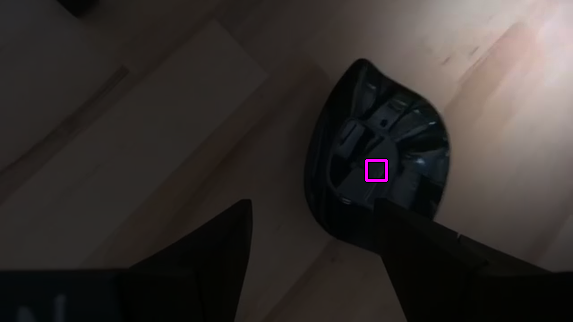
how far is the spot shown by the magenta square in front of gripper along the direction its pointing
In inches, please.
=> The spot shown by the magenta square lies ahead of the gripper tips, along the gripper axis, by 1.5 inches.
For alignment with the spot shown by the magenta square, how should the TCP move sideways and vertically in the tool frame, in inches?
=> To line the gripper up with the spot shown by the magenta square, it should move 1.3 inches right and 0.1 inches up.
